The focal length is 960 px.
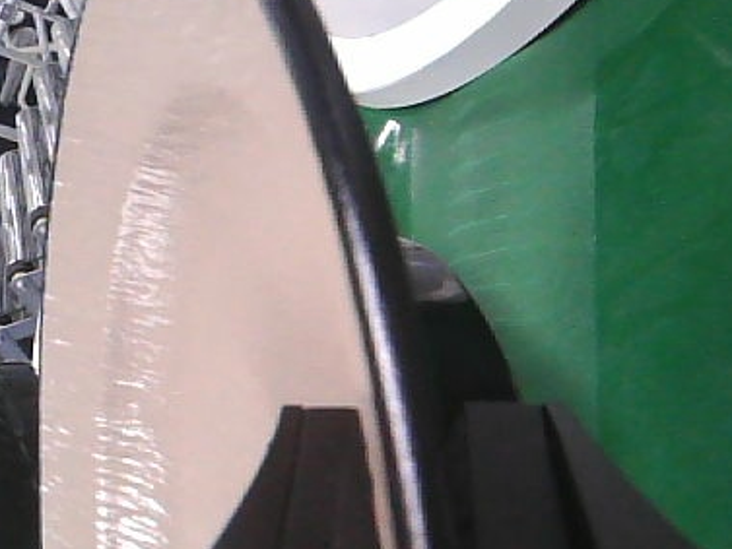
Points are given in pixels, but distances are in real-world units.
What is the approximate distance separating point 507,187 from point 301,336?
35.1 centimetres

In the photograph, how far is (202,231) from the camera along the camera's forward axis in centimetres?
20.1

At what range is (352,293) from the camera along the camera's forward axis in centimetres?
10.9

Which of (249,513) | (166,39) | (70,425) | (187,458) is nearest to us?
(249,513)

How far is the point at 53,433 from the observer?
0.257m

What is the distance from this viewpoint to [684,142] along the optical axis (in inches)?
16.06

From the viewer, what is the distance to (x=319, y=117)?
98 mm

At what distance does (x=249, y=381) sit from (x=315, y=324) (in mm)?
31

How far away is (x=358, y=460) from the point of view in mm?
105

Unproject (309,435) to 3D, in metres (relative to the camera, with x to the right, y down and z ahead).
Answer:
(-0.006, 0.017, 0.106)

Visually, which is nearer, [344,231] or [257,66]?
[344,231]

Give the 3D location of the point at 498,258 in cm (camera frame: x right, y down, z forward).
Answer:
(6.8, -0.8, 49.7)

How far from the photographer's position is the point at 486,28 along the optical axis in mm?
526

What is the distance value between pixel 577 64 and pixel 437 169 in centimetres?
11.8

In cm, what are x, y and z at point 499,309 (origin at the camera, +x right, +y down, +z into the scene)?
(6.8, 1.8, 48.5)

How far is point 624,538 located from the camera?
0.087 metres

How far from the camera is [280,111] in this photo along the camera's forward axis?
0.161 metres

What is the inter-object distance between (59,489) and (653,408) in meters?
0.231

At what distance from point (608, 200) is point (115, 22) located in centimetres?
28.6

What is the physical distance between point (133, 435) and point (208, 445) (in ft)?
0.109

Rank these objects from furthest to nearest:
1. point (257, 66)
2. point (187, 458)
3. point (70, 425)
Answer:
point (70, 425) → point (187, 458) → point (257, 66)

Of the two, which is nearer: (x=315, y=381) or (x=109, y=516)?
(x=315, y=381)

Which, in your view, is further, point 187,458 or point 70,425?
point 70,425
